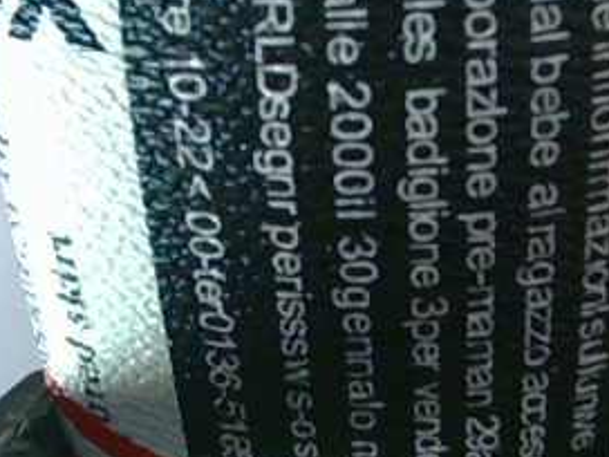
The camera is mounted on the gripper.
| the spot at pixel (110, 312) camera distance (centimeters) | 7.1 |
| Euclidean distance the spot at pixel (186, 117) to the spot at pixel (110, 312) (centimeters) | 1.8 |
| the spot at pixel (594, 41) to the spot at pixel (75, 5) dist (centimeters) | 3.7 |
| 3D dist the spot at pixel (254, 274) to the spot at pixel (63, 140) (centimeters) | 1.7 |
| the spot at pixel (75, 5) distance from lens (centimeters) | 6.1 |
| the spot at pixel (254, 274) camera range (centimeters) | 6.7 |
